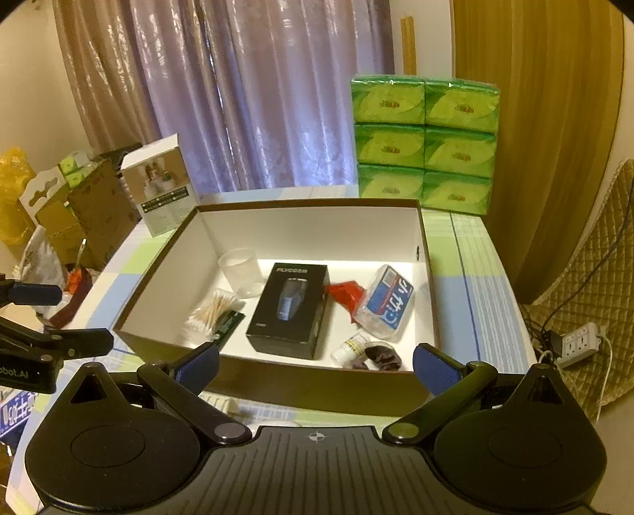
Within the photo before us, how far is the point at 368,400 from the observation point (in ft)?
0.849

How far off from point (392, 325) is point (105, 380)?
12.41 inches

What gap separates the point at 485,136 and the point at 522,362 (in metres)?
0.355

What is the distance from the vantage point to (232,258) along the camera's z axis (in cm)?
40.8

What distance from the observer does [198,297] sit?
17.55 inches

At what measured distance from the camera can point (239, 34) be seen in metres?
0.795

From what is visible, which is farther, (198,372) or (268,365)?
(268,365)

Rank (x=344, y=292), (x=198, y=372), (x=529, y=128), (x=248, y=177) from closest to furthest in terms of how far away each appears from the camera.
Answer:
(x=198, y=372), (x=344, y=292), (x=529, y=128), (x=248, y=177)

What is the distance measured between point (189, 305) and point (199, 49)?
3.302ft

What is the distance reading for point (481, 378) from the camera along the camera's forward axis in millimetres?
76

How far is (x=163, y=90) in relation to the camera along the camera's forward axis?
972 mm

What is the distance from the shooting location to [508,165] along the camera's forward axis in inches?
20.50

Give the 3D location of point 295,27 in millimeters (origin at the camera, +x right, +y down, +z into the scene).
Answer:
(-75, -884, 796)

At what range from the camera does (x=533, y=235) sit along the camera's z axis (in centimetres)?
62.7

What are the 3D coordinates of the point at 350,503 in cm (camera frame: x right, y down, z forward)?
(0.6, 3.7, 3.8)

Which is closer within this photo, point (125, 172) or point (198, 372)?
point (198, 372)

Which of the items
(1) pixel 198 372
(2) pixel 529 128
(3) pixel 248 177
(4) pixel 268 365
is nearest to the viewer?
(1) pixel 198 372

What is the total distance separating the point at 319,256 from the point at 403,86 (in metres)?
0.316

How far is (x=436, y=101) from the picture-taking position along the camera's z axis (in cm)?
39.7

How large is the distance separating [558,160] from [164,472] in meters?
0.773

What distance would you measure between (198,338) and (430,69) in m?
0.718

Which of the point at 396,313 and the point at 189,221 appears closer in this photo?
the point at 396,313

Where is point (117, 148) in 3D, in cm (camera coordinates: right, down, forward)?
(-108.9, -68.7, 125.4)
